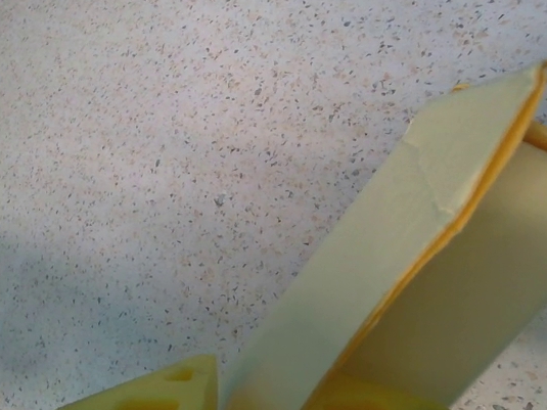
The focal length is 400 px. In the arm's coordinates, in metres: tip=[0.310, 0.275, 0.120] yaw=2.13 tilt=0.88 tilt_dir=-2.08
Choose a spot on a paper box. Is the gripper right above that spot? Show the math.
Paper box: at (404, 274)
Where the gripper would land: (366, 358)
Gap right in the image ≈ 0.040 m
Gap up in the image ≈ 0.016 m
Image right, in the arm's axes = (cos(yaw), sin(yaw)) = (cos(2.13), sin(2.13)) = (-0.531, 0.848)
Image up, in the arm's axes = (-sin(yaw), cos(yaw)) = (-0.848, -0.531)
Move = gap right × image right + gap up × image up = 0.040 × (-0.531, 0.848) + 0.016 × (-0.848, -0.531) = (-0.035, 0.025) m
New position = tip + move = (0.310, 0.275) + (-0.035, 0.025) = (0.275, 0.300) m
Distance to move = √((-0.035)² + 0.025²) = 0.043 m
Lined up (within 0.02 m)? 0.043 ≥ 0.02, so no
